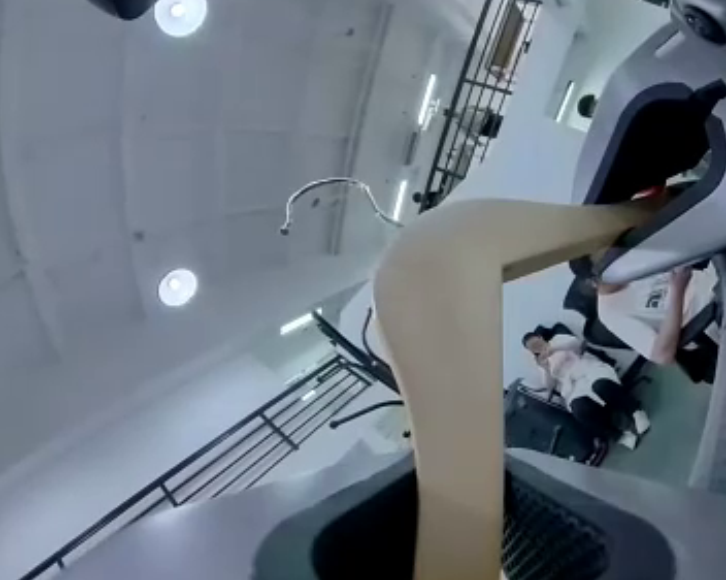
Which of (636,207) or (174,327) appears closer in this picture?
(636,207)

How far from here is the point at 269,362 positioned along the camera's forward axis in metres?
4.953

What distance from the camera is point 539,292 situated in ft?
8.585

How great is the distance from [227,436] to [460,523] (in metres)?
4.317

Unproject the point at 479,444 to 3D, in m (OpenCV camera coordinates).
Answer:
(0.034, 0.049, 0.086)

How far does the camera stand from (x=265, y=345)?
5269mm

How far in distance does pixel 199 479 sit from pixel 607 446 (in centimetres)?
437.8

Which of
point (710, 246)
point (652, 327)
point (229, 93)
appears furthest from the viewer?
point (229, 93)

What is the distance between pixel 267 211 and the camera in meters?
4.955

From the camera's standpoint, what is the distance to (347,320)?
170.15 inches

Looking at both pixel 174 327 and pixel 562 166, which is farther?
pixel 174 327

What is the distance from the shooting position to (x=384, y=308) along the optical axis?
0.109m

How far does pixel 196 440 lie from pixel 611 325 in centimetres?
436.6

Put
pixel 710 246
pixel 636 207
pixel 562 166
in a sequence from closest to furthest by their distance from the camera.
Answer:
1. pixel 710 246
2. pixel 636 207
3. pixel 562 166

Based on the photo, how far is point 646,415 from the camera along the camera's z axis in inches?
67.69

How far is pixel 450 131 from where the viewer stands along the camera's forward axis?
421.1 centimetres

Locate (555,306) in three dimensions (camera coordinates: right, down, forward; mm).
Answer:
(1806, 152, 2551)

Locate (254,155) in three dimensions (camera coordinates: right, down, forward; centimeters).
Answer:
(-158.1, -186.3, 431.9)

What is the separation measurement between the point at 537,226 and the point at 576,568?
119 mm

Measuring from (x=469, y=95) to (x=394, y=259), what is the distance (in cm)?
489.1

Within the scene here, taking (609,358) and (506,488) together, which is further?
(609,358)

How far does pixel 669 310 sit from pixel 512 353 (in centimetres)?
221.0

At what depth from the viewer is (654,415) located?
1662 mm
